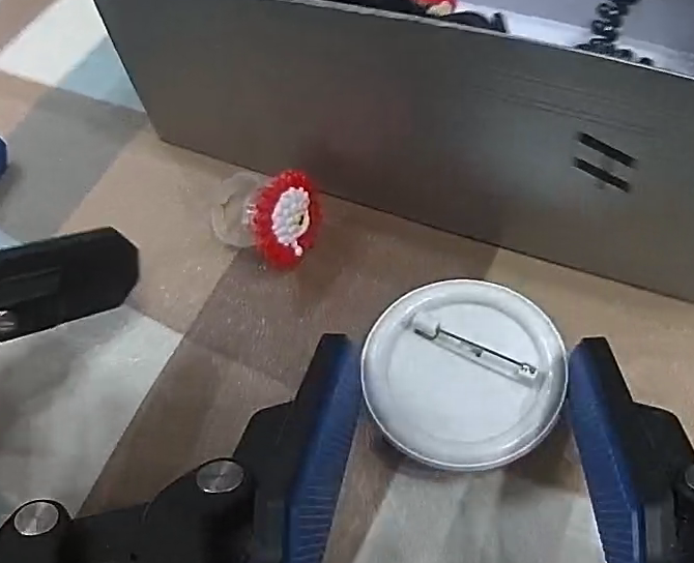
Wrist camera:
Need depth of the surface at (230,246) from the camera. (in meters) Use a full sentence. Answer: From where the picture was taken, the surface at (230,246) is about 0.172 meters away.
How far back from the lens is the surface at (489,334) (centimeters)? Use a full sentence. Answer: In camera coordinates, the surface at (489,334) has a depth of 13.0 centimeters.
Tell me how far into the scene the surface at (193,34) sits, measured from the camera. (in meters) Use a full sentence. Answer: The surface at (193,34) sits 0.146 meters from the camera.
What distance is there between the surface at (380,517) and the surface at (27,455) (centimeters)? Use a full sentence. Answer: The direct distance between the surface at (380,517) and the surface at (27,455) works out to 9.3 centimeters.
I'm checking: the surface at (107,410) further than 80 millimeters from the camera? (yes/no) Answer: yes
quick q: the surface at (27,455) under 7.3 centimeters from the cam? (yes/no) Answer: no
